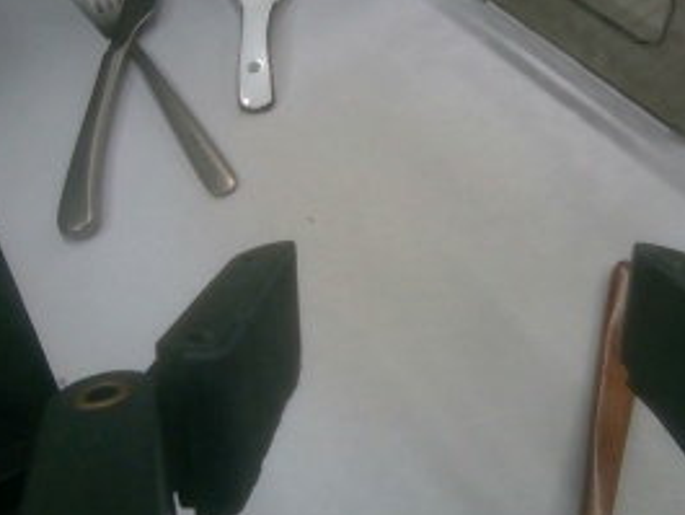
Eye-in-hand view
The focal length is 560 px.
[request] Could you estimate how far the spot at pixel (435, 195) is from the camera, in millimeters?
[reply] 233
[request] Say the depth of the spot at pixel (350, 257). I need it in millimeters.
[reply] 226
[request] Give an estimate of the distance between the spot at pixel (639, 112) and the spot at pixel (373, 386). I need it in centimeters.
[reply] 16.9
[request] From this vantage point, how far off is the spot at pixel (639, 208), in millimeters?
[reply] 214
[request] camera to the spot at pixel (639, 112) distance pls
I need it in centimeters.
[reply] 23.6
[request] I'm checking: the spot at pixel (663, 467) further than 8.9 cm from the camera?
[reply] yes
